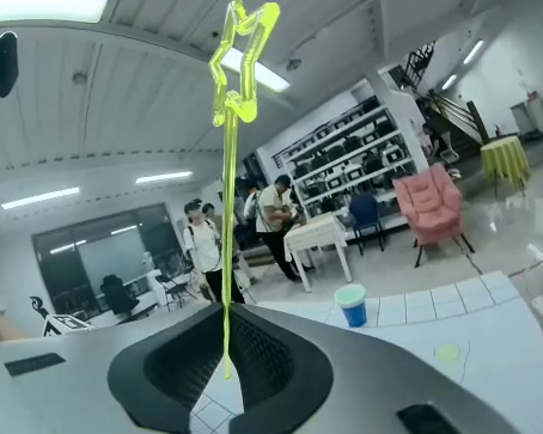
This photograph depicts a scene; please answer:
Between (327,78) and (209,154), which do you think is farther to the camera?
(209,154)

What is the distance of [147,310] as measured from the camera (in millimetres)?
3208

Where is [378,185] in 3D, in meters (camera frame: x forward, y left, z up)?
(3.762, -2.334, 0.650)

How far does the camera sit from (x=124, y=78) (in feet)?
3.691

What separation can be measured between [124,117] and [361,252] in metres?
3.653

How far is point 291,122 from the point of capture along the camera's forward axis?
3784 mm

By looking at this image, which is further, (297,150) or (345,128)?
(297,150)

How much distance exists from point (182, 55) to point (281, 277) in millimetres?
3158

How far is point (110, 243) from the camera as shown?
10.509 feet

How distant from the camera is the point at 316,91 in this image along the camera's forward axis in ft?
10.216

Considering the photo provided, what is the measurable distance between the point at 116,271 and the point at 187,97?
13.142 ft

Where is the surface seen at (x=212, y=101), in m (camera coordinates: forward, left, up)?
(2.213, 0.783, 1.672)

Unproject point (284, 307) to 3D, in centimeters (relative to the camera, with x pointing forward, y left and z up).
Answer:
(63.6, -5.5, -33.3)

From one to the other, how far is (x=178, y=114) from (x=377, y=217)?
10.494 ft

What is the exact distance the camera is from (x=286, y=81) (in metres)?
1.996

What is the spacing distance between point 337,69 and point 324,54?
64.5 cm

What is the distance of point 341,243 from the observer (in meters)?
1.962

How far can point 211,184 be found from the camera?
204.12 inches

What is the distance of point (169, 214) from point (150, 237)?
82.5cm

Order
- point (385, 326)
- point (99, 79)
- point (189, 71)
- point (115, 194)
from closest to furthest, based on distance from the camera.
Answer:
point (385, 326) → point (99, 79) → point (189, 71) → point (115, 194)

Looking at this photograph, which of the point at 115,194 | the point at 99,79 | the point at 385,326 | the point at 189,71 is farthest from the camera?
the point at 115,194

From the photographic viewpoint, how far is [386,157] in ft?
8.292

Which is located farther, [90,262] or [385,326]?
[90,262]
